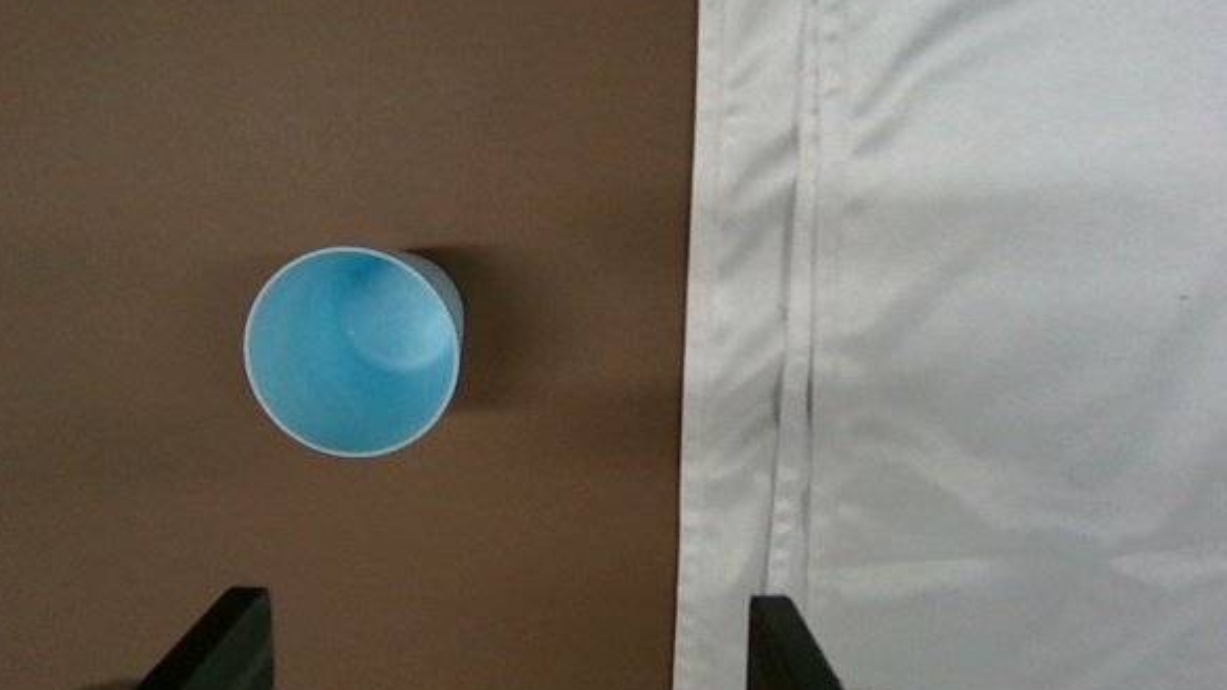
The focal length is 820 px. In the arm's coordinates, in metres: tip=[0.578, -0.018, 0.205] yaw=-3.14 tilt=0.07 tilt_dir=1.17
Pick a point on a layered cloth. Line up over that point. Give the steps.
Layered cloth: at (976, 294)
Spot straight below the gripper: (552, 390)
Error right in the image ≈ 0.187 m
Error up in the image ≈ 0.042 m
Image right, in the arm's axes = (cos(yaw), sin(yaw)) = (cos(-3.14), sin(-3.14)) = (-1.000, -0.002)
Image up, in the arm's axes = (-sin(yaw), cos(yaw)) = (0.002, -1.000)
Move = error right × image right + error up × image up = 0.187 × (-1.000, -0.002) + 0.042 × (0.002, -1.000) = (-0.187, -0.042) m
Goal = tip + move = (0.578, -0.018) + (-0.187, -0.042) = (0.391, -0.060) m
Distance to move = √((-0.187)² + (-0.042)²) = 0.192 m
Lined up already (within 0.02 m)? 0.192 ≥ 0.02, so no
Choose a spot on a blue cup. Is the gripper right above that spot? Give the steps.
Blue cup: at (351, 349)
Spot straight below the gripper: (552, 390)
Error right in the image ≈ -0.090 m
Error up in the image ≈ 0.021 m
Image right, in the arm's axes = (cos(yaw), sin(yaw)) = (cos(-3.14), sin(-3.14)) = (-1.000, -0.002)
Image up, in the arm's axes = (-sin(yaw), cos(yaw)) = (0.002, -1.000)
Move = error right × image right + error up × image up = -0.090 × (-1.000, -0.002) + 0.021 × (0.002, -1.000) = (0.090, -0.021) m
Goal = tip + move = (0.578, -0.018) + (0.090, -0.021) = (0.668, -0.039) m
Distance to move = √(0.090² + (-0.021)²) = 0.092 m
Lined up (within 0.02 m)? 0.092 ≥ 0.02, so no
